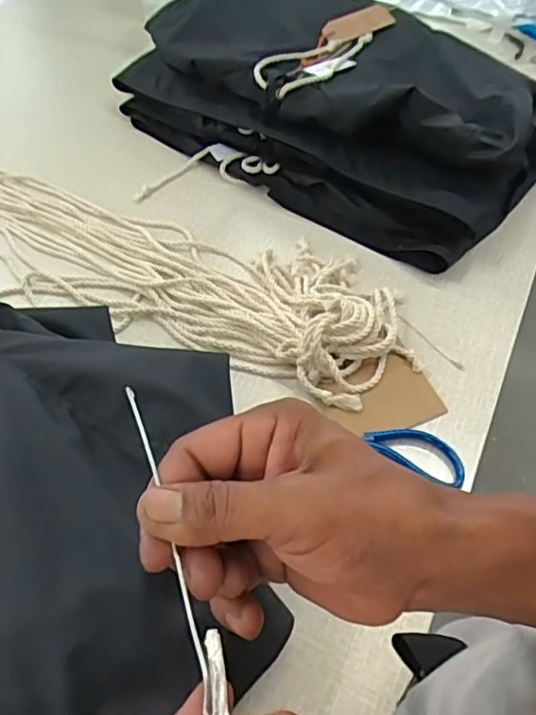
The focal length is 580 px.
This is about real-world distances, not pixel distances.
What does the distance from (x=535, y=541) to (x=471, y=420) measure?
0.397m

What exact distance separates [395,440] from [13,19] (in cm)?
123.9

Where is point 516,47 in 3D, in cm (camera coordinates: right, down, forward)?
(46.4, -57.8, 109.5)

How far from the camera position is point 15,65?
116.0 cm

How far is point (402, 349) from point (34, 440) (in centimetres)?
40.5

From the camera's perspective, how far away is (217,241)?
76.6 cm

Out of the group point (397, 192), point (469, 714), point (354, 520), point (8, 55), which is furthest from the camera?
point (8, 55)

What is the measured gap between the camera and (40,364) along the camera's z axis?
40.6 centimetres

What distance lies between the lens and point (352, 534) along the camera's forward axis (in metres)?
0.200

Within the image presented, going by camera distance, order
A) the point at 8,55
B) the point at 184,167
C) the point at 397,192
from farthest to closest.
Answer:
the point at 8,55 > the point at 184,167 > the point at 397,192

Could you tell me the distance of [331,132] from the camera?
2.424ft

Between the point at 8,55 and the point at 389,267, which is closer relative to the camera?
the point at 389,267

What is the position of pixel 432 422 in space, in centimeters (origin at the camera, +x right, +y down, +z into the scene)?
(16.9, 6.7, 60.6)

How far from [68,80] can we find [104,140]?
0.772ft

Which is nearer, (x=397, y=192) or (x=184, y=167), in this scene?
(x=397, y=192)

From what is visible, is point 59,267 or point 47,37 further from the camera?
point 47,37

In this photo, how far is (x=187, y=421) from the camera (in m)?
0.394

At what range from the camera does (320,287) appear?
0.687m

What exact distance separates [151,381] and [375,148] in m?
0.476

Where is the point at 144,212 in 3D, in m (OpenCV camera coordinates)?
(-0.171, -0.200, 0.800)

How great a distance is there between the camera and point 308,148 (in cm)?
76.1

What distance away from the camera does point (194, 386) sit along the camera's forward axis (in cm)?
41.1

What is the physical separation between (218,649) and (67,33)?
134.7 cm
